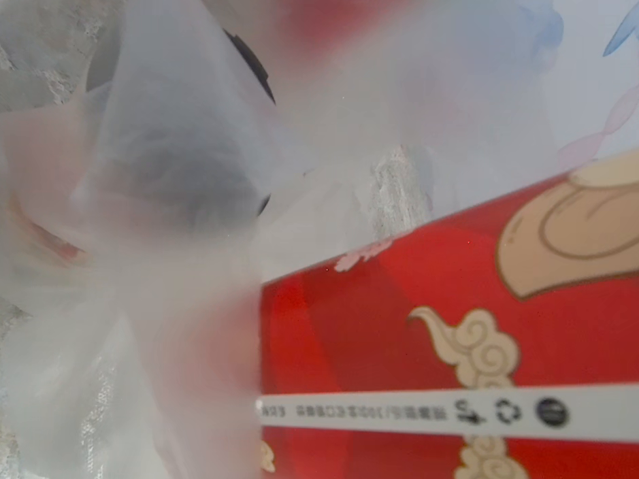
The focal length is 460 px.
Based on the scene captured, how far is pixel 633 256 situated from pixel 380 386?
42 mm

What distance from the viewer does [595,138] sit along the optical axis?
0.67 m

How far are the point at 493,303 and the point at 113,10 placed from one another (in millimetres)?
382

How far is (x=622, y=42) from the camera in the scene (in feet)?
2.11

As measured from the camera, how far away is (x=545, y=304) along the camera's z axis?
0.07 metres

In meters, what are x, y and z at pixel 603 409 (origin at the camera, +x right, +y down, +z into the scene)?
(0.037, 0.022, 0.066)

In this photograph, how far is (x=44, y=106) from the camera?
29.4 centimetres

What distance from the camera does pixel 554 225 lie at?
0.239 ft

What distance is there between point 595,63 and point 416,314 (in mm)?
711

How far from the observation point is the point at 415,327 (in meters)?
0.08

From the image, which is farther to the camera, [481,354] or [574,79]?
[574,79]

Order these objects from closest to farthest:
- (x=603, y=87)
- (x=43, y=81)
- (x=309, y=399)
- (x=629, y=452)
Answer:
(x=629, y=452) → (x=309, y=399) → (x=43, y=81) → (x=603, y=87)

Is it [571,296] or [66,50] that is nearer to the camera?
[571,296]

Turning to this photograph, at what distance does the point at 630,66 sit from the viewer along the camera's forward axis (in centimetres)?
64.2

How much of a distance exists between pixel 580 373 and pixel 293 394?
0.05 metres

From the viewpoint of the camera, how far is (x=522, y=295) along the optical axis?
0.07 m

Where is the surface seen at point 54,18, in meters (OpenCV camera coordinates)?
(-0.192, -0.149, 0.311)

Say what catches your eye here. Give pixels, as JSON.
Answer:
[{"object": "clear bag", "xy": [169, 351]}]
